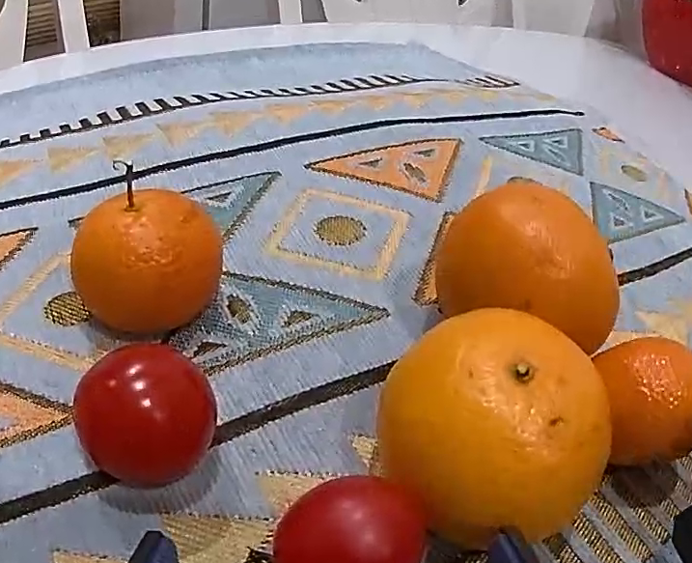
Between the surface at (532, 20) and the surface at (682, 148), which is nearer the lens?
the surface at (682, 148)
How far away from the viewer does the surface at (117, 70) sit (inches)? Round it.
approx. 14 inches
How far into the scene is the surface at (508, 366), counting from the camera (inches)? Round it.
approx. 5 inches
How far apart are the surface at (117, 70) and the surface at (505, 112) in real space, point to point (inches)? Round it.
approx. 10 inches
am i right that the surface at (387, 216) is further from camera than the surface at (505, 112)
True or false?
false
Determine whether the surface at (397, 218) is positioned at a distance of less than 3.7 inches from the camera. True or false?
false
Please determine how far apart the surface at (532, 20) and the surface at (397, 218) are. Answer in inches. Round it.
approx. 29 inches
How far do you reckon the surface at (508, 366) is from the surface at (682, 148) (inches)? Round it.
approx. 17 inches
